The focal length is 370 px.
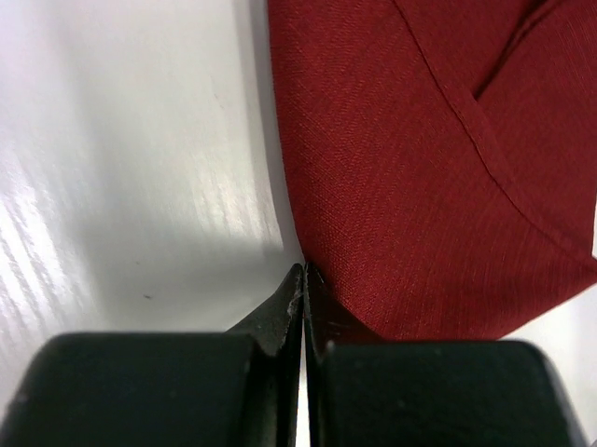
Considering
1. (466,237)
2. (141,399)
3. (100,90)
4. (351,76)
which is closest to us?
(141,399)

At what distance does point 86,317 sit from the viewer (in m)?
0.11

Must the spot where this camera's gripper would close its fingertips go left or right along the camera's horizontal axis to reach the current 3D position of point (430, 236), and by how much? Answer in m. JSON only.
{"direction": "right", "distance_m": 0.062}

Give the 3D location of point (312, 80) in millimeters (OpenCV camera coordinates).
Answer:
(3, -53, 134)

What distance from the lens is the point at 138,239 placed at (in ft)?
0.39

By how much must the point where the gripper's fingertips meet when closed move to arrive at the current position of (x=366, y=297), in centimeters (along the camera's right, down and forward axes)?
(2.8, 1.3, 0.8)

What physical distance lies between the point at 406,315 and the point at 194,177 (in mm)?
112

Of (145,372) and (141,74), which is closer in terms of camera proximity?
(145,372)

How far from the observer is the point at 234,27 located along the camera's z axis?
12.2 centimetres

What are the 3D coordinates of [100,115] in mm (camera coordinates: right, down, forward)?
(-60, -33, 107)

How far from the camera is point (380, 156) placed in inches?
6.09

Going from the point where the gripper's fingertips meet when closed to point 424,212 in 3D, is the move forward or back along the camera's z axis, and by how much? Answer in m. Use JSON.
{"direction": "forward", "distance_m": 0.022}

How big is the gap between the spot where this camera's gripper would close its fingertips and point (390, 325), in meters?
0.05

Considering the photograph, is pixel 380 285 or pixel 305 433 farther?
pixel 380 285

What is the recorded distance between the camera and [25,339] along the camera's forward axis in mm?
106

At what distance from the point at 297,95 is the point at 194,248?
6.6 cm

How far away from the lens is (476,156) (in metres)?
0.18

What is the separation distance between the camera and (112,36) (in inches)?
4.14

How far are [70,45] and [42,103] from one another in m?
0.02

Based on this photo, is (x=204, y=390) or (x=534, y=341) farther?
(x=534, y=341)

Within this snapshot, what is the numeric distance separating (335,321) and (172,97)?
8.6 cm

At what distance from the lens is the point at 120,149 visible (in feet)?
0.36

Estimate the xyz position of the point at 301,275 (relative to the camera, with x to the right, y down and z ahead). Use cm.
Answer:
(-0.1, 1.8, 13.3)

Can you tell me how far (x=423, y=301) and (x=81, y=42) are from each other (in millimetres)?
166

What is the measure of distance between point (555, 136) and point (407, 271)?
0.12 m

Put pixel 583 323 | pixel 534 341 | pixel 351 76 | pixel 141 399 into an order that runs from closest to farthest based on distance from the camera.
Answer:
pixel 141 399, pixel 351 76, pixel 534 341, pixel 583 323

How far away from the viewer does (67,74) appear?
102 mm
